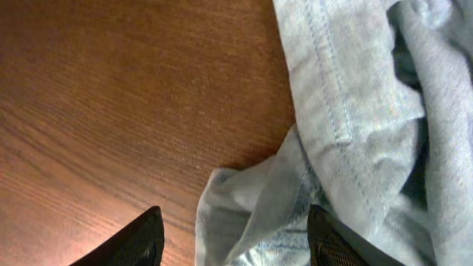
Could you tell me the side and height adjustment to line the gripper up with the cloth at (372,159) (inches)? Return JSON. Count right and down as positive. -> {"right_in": 2.1, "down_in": -0.9}
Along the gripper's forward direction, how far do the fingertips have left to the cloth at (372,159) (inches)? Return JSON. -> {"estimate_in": 0.3}
